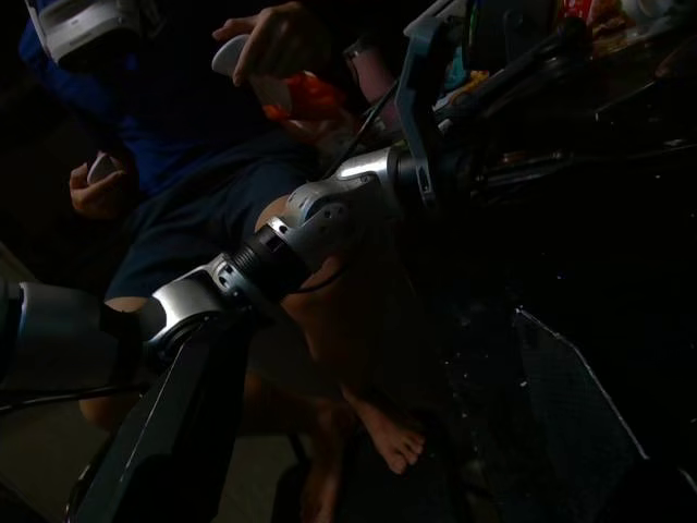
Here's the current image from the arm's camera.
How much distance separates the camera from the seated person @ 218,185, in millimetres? 800 mm
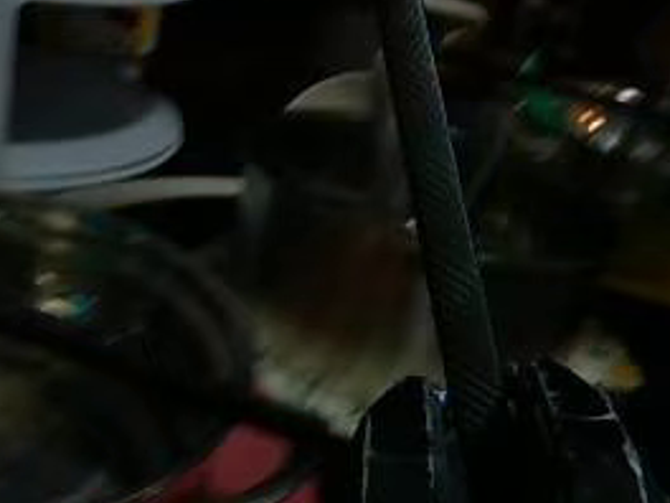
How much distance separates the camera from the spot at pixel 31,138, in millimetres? 481 mm
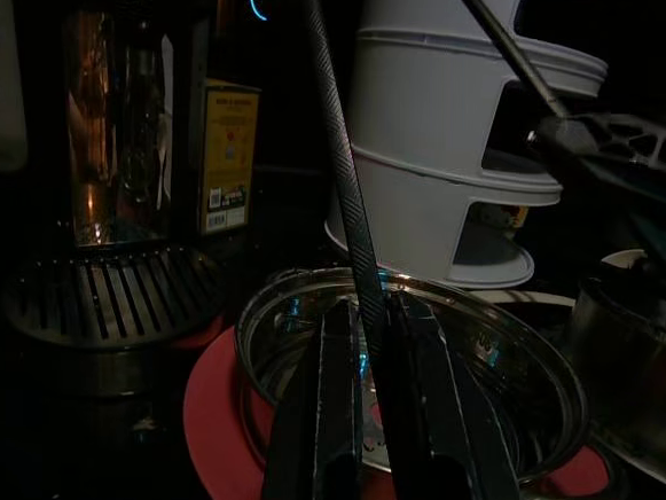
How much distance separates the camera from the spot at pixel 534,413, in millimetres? 244 mm
